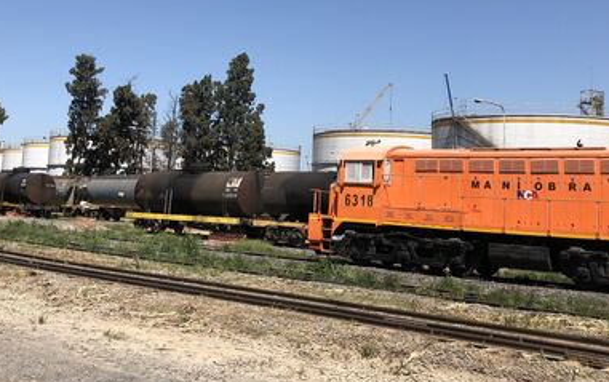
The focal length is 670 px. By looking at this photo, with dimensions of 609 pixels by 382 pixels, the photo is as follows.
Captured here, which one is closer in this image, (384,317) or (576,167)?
(384,317)

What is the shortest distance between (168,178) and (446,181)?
18.9m

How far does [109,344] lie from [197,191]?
2342 cm

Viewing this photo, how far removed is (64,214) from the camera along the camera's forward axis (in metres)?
48.6

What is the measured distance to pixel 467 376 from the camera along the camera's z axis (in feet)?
29.1

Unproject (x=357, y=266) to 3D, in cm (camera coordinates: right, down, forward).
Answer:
(173, 245, 2218)

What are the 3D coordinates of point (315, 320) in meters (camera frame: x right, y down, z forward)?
(0.20, 2.31, 12.13)

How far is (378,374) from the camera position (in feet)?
28.8

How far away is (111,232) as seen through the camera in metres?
34.0

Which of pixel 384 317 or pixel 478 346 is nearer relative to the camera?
pixel 478 346

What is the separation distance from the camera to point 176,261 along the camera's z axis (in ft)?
72.1

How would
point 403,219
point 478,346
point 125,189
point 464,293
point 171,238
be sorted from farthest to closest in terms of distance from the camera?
point 125,189 → point 171,238 → point 403,219 → point 464,293 → point 478,346

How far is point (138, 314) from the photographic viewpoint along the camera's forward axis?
1260cm

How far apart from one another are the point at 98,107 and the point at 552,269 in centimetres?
5860

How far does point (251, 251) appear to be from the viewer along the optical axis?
25.7 meters

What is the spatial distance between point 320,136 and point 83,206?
28.2 m

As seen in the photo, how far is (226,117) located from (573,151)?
45.2 meters

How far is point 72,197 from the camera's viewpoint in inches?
1873

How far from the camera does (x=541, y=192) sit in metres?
18.6

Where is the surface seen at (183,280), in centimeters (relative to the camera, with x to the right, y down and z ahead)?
(-302, 222, 1673)

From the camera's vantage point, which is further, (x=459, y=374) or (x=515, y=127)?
(x=515, y=127)

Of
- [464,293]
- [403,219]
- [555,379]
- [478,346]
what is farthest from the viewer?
[403,219]

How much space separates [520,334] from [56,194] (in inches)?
1681
